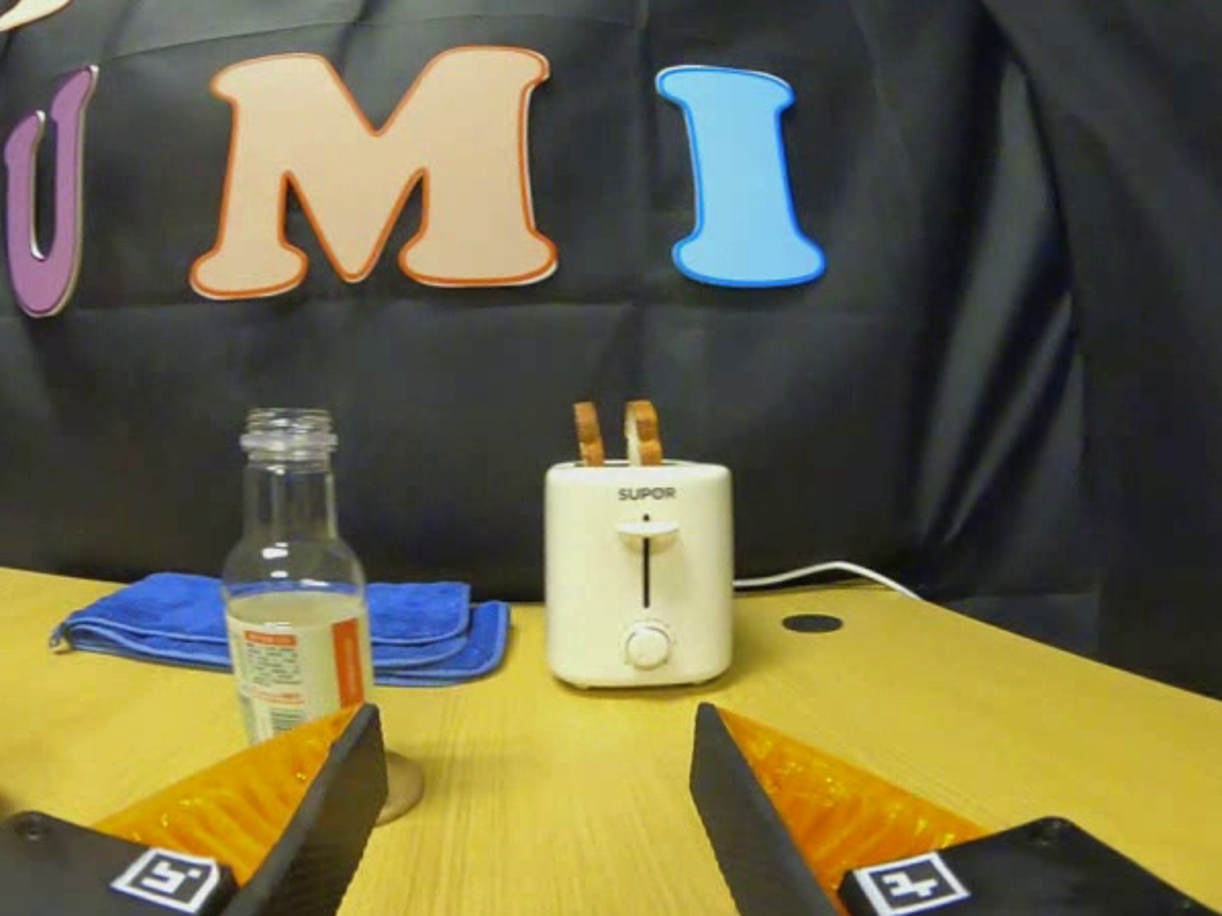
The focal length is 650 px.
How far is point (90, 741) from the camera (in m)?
0.261
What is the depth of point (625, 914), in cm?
17.3
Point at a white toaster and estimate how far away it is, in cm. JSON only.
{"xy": [639, 519], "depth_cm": 39.0}
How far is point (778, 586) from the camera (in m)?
0.659
